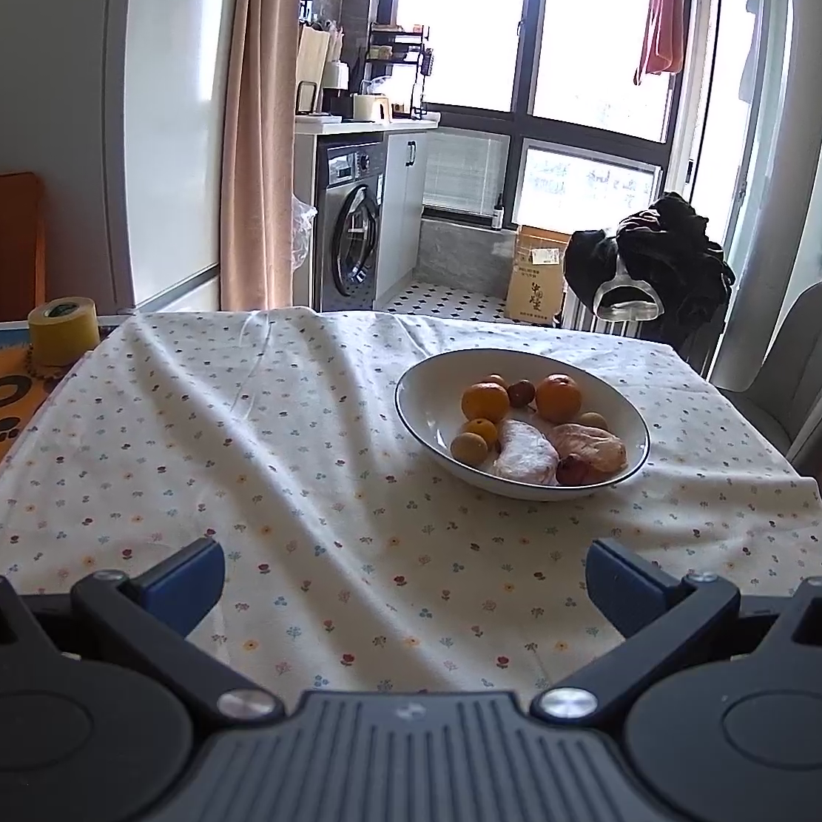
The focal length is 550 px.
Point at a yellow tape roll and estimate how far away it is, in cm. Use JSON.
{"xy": [62, 327], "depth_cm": 48.2}
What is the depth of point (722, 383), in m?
1.379
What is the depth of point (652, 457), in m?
0.452
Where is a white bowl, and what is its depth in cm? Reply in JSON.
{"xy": [432, 388], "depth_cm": 46.9}
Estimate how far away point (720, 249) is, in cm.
123.8
